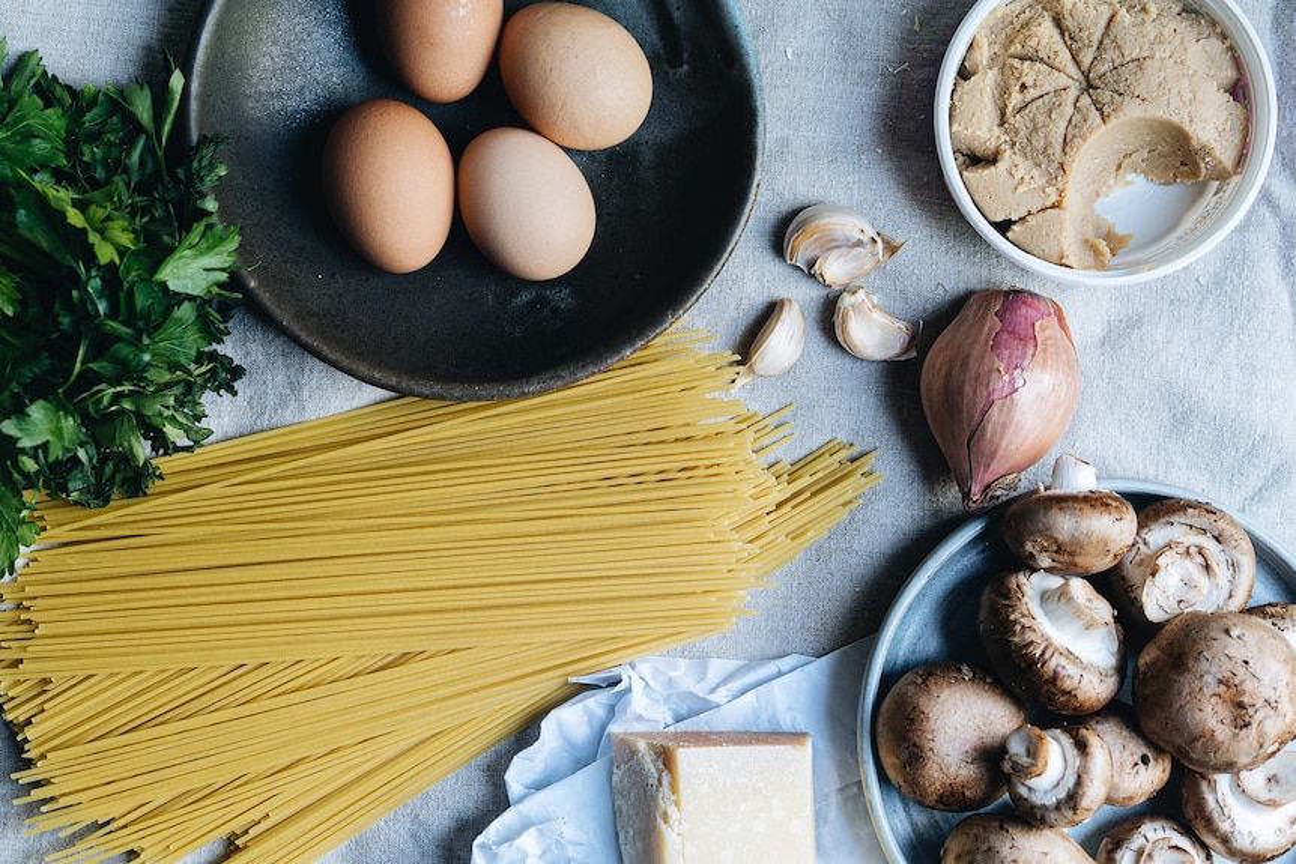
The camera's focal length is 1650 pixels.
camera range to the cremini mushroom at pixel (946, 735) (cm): 53.7
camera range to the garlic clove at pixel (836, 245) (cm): 56.7
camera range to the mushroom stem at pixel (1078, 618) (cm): 53.7
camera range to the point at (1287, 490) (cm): 58.9
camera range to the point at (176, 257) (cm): 48.9
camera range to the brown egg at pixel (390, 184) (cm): 51.1
